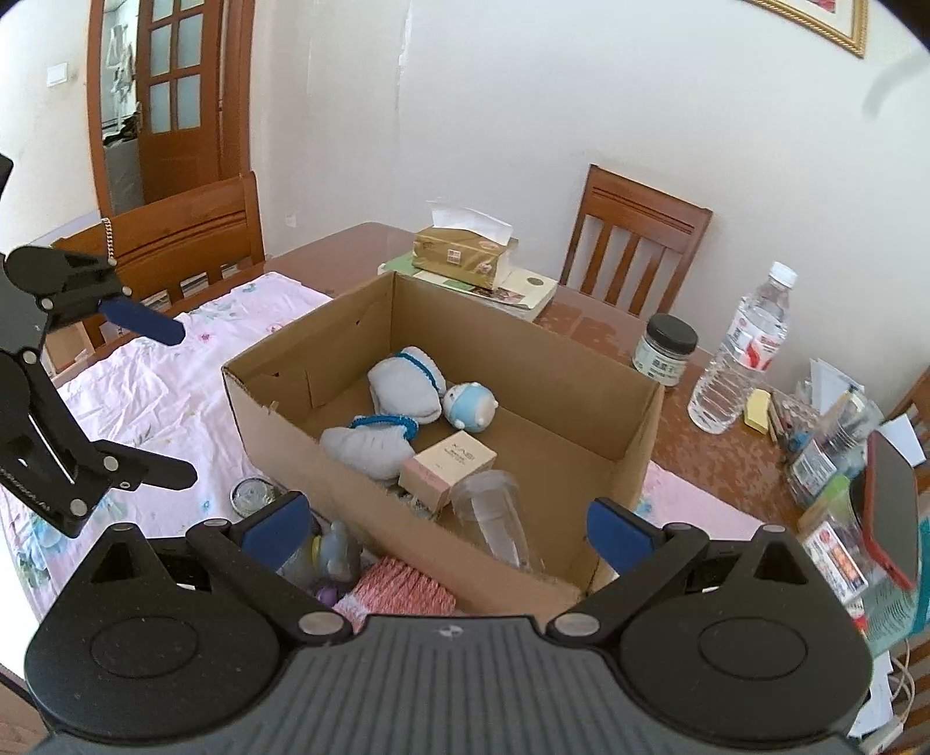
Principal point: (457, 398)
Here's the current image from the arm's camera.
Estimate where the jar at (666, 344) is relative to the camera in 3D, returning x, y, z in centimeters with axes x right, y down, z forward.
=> (26.0, -6.4, 47.1)
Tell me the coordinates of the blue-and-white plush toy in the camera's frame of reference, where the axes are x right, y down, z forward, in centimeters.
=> (1.8, 0.8, 38.7)
